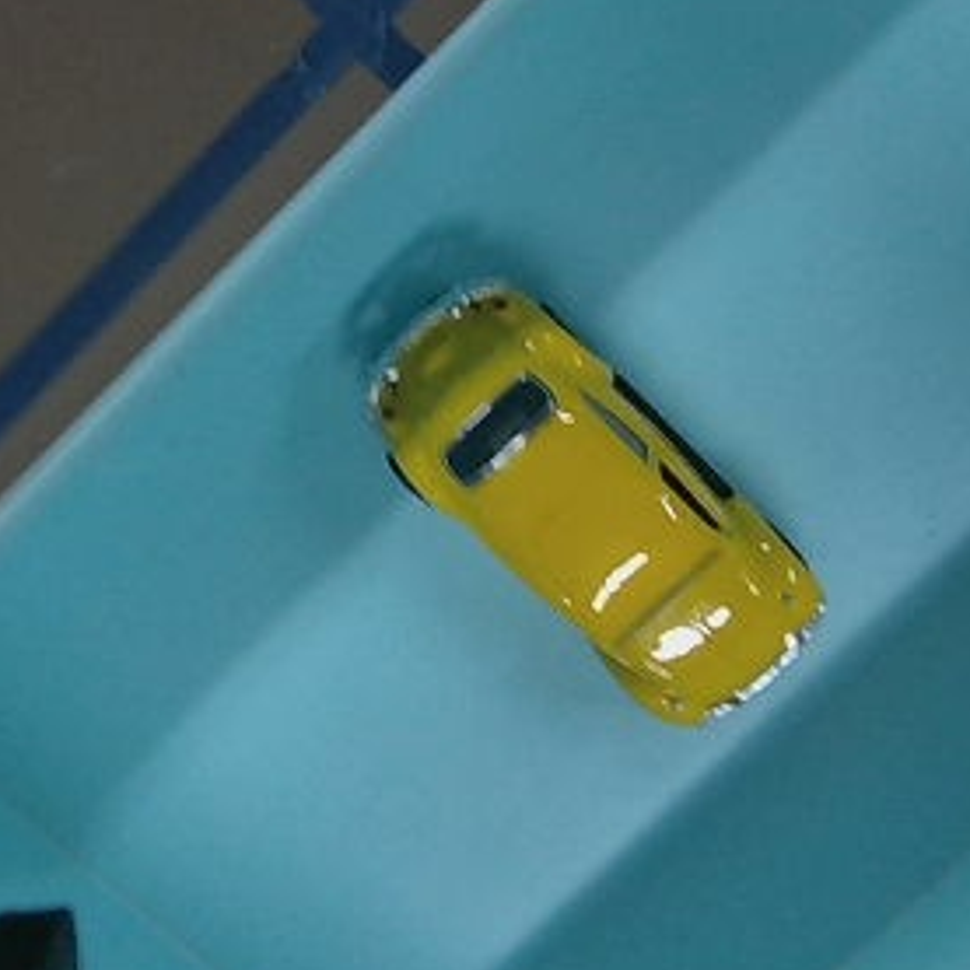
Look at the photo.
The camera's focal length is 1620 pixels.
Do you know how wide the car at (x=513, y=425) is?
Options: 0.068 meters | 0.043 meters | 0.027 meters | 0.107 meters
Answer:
0.043 meters
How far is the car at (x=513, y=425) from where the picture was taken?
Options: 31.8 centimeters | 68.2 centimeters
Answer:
31.8 centimeters
